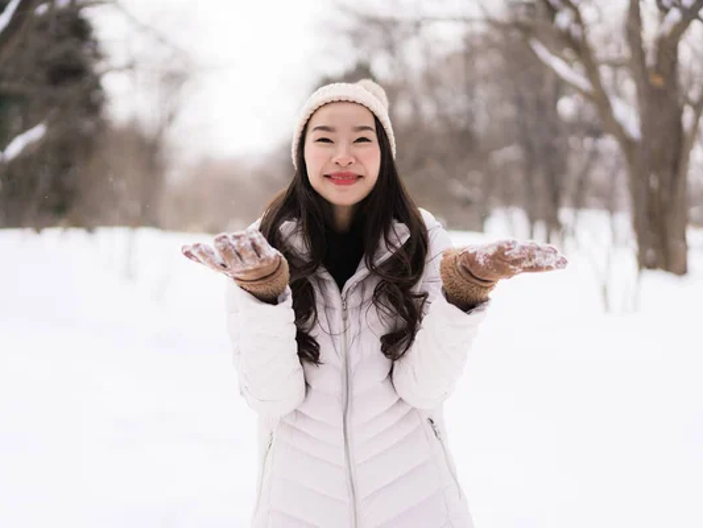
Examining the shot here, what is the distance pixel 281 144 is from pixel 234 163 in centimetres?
2986

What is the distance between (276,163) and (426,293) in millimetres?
31367

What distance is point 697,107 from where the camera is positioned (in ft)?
24.1

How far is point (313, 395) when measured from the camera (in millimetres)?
1389

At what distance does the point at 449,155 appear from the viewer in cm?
2149

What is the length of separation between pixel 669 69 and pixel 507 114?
13.9 m

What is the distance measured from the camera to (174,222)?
146 ft

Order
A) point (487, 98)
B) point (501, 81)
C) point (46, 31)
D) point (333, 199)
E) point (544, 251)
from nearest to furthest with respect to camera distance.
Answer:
point (544, 251), point (333, 199), point (46, 31), point (501, 81), point (487, 98)

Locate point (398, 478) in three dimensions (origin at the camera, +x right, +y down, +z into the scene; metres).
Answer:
(0.11, 0.49, 1.38)

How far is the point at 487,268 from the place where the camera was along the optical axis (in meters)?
1.12

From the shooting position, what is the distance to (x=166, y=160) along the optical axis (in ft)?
76.1

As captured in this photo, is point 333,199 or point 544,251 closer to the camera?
point 544,251

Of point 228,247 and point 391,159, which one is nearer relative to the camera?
point 228,247

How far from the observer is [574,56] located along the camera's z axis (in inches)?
305

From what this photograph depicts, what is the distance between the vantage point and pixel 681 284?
6360 millimetres

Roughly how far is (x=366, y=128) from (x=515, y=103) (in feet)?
50.5

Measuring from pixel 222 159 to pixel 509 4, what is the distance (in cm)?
4616

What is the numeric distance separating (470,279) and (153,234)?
1726 cm

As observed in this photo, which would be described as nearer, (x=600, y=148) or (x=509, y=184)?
(x=600, y=148)

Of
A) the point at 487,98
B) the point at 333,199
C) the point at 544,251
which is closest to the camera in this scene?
the point at 544,251

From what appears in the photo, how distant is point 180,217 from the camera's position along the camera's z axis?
4504cm

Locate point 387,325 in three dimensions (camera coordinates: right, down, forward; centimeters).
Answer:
(8, 15, 143)

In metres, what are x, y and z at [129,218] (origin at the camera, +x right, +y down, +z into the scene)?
(-4.97, -1.02, 13.31)
